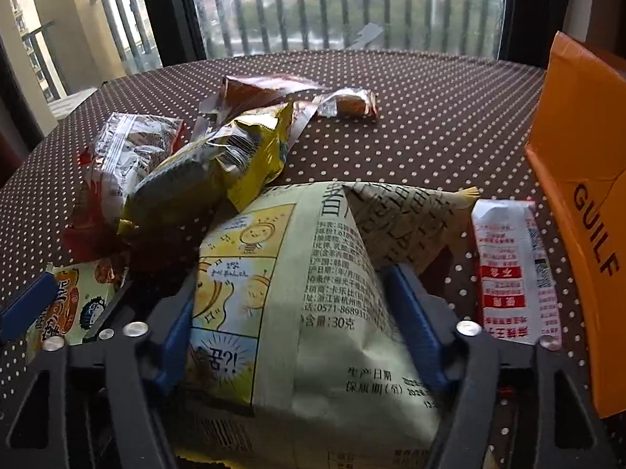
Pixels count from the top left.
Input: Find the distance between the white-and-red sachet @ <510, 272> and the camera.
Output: Measured from the camera, the white-and-red sachet @ <510, 272> is 137 millimetres away.
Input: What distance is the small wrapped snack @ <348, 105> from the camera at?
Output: The small wrapped snack @ <348, 105> is at a depth of 283 millimetres.
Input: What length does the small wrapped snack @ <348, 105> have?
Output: The object referred to as the small wrapped snack @ <348, 105> is roughly 58 millimetres long.
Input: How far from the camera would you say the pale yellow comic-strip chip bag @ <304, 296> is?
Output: From the viewpoint of this photo, the pale yellow comic-strip chip bag @ <304, 296> is 77 millimetres away.
